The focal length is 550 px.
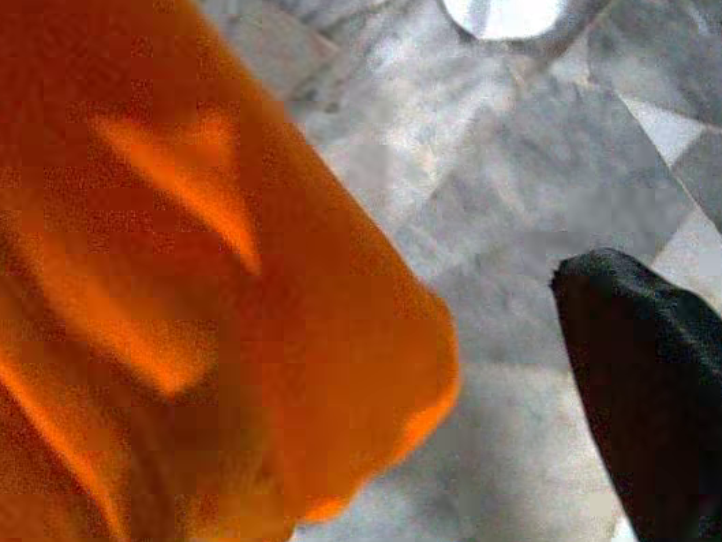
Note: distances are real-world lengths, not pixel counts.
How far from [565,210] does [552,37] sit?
0.331m

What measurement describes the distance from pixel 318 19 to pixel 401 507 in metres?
0.784

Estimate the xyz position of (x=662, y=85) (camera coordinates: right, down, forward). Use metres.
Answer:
(0.478, -0.294, 0.869)

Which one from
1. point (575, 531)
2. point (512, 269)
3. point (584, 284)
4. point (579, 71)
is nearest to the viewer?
point (584, 284)

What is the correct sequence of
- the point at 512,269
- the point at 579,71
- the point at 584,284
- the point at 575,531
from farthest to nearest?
the point at 579,71
the point at 512,269
the point at 575,531
the point at 584,284

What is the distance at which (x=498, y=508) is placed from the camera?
65.4 centimetres

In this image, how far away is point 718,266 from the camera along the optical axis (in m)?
0.755

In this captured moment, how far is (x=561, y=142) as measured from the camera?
83.6 centimetres

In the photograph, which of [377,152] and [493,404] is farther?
[377,152]

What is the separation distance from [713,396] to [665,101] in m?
0.947

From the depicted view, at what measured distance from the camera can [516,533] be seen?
645mm

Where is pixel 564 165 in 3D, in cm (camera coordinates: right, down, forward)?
(30.2, -15.7, 82.1)

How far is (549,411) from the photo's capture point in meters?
0.694

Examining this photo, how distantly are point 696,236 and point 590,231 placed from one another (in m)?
0.145

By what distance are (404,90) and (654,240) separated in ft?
1.424

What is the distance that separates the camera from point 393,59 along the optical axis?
0.909 meters

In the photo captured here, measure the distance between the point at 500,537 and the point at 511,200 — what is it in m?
0.440

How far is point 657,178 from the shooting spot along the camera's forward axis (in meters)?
0.809

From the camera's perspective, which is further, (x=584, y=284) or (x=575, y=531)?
(x=575, y=531)

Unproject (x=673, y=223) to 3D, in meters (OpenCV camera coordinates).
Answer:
(0.440, -0.068, 0.781)

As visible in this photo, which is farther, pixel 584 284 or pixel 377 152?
pixel 377 152

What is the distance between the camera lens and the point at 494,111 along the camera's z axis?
863mm

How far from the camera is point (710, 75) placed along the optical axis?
872 millimetres
